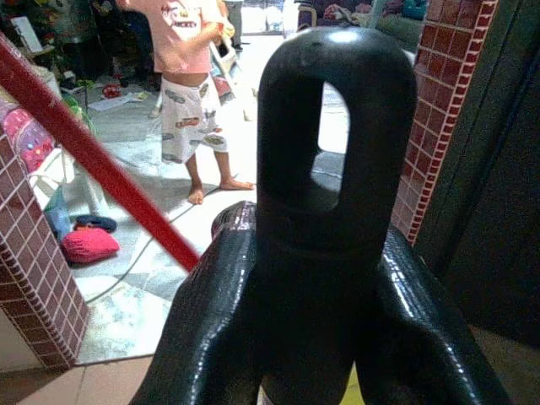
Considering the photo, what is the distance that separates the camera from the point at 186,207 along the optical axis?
144.7 centimetres

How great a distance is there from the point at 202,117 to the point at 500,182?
0.990m

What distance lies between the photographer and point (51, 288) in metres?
0.810

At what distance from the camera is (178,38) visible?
3.709 feet

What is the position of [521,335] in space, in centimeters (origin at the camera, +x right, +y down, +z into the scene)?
(67.6, 36.8, 91.4)

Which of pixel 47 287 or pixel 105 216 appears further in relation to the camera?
pixel 105 216

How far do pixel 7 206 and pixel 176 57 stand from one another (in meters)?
0.726

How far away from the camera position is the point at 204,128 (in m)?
1.346

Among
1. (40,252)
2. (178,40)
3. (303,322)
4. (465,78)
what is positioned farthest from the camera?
(178,40)

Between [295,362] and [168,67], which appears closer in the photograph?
[295,362]

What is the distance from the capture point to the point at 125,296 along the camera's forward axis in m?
1.060

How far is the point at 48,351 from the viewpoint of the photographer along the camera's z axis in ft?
2.742

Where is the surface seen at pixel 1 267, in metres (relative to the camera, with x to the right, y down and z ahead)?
(-0.527, 0.134, 0.667)

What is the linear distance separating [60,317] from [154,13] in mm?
929

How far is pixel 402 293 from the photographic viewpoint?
5.9 cm

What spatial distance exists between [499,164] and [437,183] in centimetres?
12.2

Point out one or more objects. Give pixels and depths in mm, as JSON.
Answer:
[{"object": "person", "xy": [197, 84], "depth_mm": 1243}]

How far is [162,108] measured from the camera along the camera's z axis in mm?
1303
